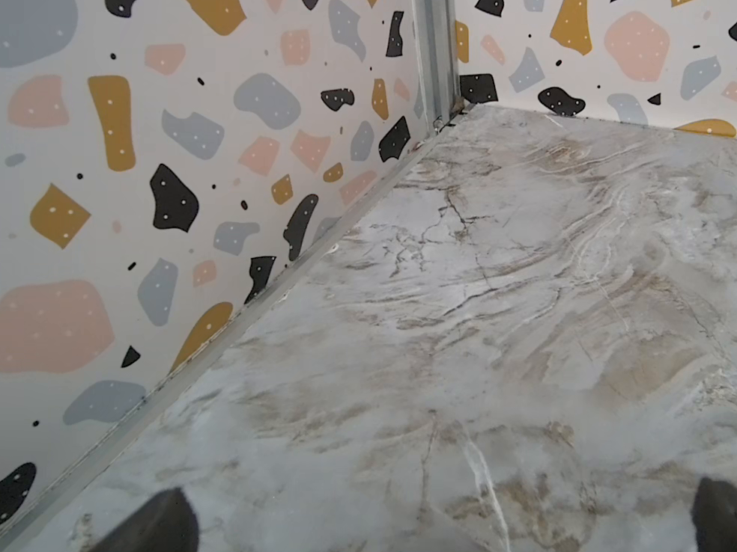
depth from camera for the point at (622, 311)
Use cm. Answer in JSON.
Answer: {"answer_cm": 27.0}
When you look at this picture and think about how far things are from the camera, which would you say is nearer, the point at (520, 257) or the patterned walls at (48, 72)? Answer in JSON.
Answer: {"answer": "patterned walls at (48, 72)"}
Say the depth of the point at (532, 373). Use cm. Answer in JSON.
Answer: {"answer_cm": 25.4}
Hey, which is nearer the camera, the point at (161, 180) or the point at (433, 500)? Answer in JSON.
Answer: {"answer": "point at (433, 500)"}
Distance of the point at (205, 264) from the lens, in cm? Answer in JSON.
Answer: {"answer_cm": 37.5}
